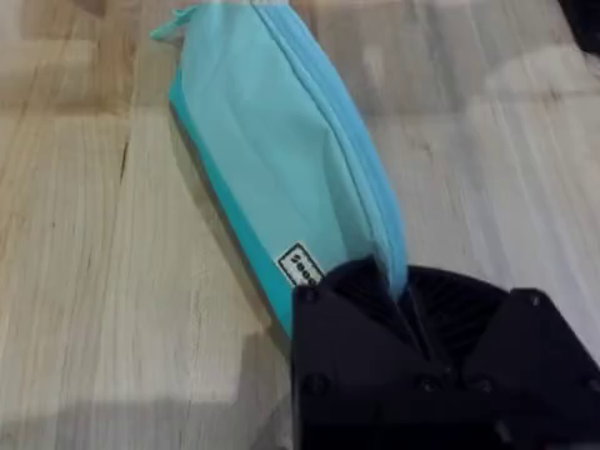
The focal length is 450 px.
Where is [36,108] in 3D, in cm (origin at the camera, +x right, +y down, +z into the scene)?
(-16.7, -7.4, 28.5)

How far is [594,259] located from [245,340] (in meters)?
0.247

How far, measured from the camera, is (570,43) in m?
0.422

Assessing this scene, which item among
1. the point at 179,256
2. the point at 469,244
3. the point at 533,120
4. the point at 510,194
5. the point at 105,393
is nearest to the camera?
the point at 105,393

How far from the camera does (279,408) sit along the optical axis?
237 mm

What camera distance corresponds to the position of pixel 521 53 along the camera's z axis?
1.320 feet

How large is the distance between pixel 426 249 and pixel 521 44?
23.5 cm

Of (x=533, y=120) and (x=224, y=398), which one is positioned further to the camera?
(x=533, y=120)

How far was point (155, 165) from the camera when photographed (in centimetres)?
28.4

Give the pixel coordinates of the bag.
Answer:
(290, 163)

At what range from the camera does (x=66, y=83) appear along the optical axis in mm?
297

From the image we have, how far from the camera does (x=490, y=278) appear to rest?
298 millimetres

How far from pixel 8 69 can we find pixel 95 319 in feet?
0.595

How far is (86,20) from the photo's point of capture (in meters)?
0.323

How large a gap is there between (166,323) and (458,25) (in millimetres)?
346

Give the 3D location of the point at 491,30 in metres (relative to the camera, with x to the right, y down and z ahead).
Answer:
(0.169, -0.171, 0.408)

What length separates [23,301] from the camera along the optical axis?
23.4cm

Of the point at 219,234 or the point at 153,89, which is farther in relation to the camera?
the point at 153,89
